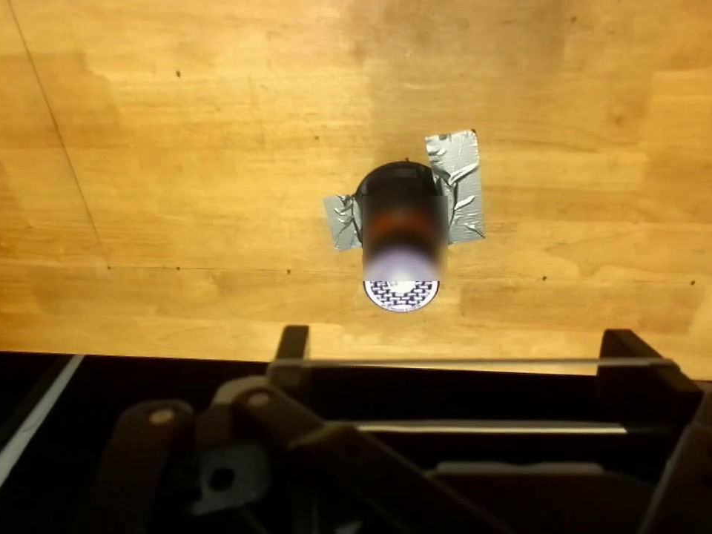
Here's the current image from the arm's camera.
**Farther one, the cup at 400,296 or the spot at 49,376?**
spot at 49,376

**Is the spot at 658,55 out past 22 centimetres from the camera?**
Yes

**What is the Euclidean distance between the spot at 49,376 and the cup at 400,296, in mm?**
780

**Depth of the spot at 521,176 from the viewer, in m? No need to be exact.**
0.55

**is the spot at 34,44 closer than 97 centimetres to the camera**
Yes

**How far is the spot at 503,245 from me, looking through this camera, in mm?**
598

